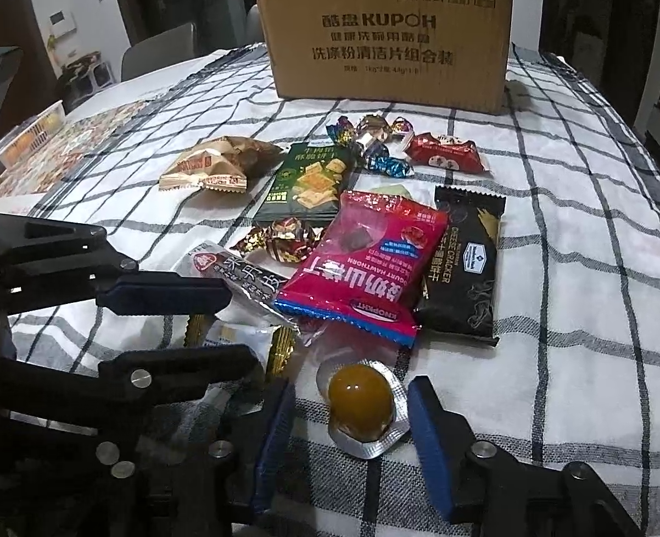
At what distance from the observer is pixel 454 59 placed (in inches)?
9.54

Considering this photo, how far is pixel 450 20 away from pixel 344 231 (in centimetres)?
21.9

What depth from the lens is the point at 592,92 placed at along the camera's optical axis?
327 mm

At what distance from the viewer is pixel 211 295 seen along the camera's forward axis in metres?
0.141

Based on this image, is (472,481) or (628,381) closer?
(472,481)

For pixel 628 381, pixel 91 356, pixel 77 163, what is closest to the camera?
pixel 628 381

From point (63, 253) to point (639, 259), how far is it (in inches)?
12.09

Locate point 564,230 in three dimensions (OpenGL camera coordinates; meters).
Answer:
(0.140, 0.026, -0.167)

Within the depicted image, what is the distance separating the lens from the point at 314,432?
119 millimetres

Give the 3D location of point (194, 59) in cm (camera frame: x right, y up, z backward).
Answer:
(-37.6, 57.3, -74.3)

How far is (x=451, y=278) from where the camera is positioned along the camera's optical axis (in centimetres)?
14.5

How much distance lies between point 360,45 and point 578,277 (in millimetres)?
264

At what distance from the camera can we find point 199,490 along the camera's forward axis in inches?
2.32

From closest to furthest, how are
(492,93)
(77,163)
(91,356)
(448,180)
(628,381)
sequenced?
(628,381), (91,356), (448,180), (492,93), (77,163)

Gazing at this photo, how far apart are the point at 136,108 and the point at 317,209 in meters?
0.549

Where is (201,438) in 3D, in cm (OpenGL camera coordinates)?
(-5.4, -6.8, -12.0)

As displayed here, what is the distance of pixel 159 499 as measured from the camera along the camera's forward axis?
5.6cm

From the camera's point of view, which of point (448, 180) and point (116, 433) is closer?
point (116, 433)

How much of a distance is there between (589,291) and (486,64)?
8.40 inches

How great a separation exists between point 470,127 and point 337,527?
29.4 centimetres

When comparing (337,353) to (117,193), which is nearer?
(337,353)

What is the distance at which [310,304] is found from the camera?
136 millimetres

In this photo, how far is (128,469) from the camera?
62 mm
